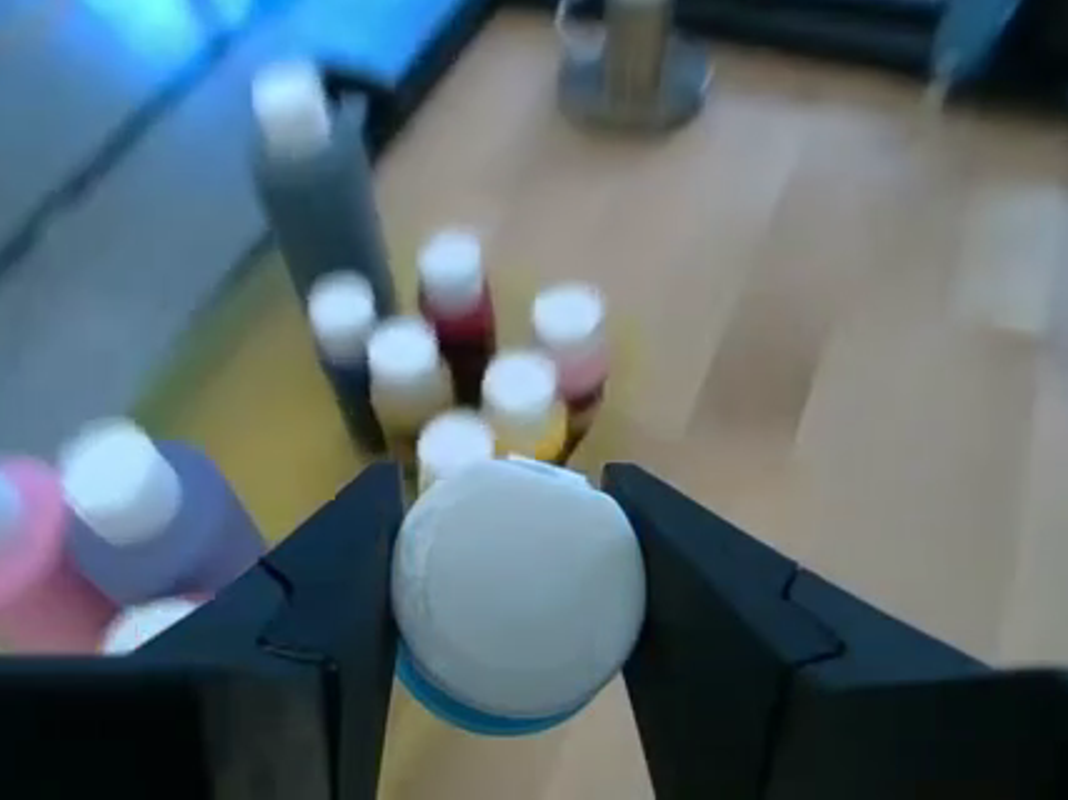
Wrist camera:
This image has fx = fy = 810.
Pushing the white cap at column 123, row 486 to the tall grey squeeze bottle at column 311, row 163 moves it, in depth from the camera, farther
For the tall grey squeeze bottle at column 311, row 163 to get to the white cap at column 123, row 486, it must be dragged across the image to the left.
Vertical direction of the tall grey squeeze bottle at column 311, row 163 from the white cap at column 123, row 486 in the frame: up
